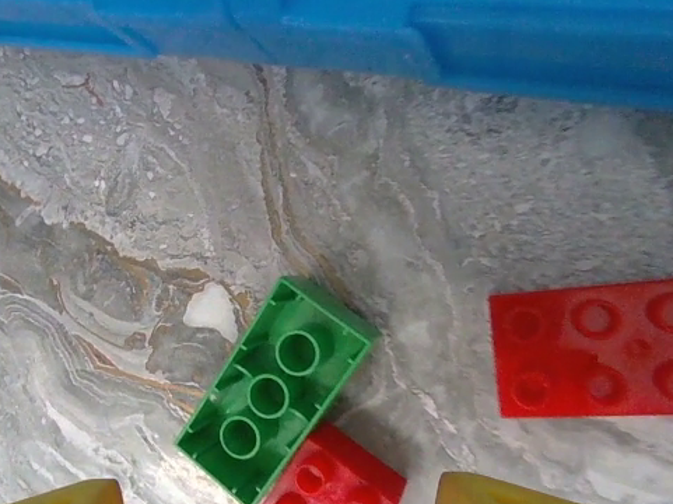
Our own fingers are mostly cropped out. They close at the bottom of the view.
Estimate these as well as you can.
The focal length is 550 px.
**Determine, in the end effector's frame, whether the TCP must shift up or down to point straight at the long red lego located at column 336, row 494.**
Down

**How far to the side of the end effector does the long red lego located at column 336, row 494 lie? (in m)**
0.017 meters right

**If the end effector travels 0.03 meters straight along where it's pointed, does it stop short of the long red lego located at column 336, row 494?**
Yes

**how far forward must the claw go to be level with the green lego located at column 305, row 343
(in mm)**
71 millimeters

